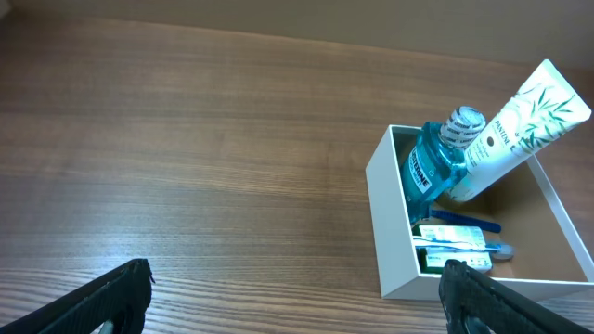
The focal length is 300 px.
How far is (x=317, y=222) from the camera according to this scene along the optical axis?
402mm

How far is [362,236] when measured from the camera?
397 millimetres

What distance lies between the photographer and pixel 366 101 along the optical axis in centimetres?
54.3

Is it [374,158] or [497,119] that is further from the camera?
[374,158]

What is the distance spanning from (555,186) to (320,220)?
1.293ft

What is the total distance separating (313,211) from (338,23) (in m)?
0.406

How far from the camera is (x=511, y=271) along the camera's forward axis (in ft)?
1.276

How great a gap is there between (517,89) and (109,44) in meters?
0.808

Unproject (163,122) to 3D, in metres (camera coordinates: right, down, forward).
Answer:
(-0.208, -0.070, 0.468)

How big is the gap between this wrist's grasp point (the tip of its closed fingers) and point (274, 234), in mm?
297

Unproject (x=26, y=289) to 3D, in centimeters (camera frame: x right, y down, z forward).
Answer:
(-29.2, 13.2, 32.2)

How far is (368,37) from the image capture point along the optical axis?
63.1 cm

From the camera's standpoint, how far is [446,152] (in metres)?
0.313

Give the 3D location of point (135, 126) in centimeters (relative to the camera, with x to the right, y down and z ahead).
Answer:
(-24.9, -6.3, 45.9)

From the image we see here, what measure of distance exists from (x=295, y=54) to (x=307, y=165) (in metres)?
0.267

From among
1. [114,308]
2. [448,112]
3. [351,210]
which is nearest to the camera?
[114,308]

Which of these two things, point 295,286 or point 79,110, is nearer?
point 295,286

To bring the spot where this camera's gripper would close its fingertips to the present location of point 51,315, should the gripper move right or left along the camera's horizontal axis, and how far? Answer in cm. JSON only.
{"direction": "left", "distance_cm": 4.9}

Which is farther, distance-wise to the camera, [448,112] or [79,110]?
[448,112]

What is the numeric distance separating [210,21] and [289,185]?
402 millimetres

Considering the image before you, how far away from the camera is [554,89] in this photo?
0.925ft

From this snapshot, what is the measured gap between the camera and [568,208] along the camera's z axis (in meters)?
0.458

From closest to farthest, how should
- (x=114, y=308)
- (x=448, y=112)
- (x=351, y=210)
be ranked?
1. (x=114, y=308)
2. (x=351, y=210)
3. (x=448, y=112)

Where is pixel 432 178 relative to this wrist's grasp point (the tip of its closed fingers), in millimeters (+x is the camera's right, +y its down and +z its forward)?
(151, -22, 238)

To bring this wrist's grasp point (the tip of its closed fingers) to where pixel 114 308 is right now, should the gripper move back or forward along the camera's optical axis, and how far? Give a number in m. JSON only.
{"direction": "back", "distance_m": 0.018}

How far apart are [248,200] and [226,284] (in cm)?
11.0

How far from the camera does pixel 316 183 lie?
435 mm
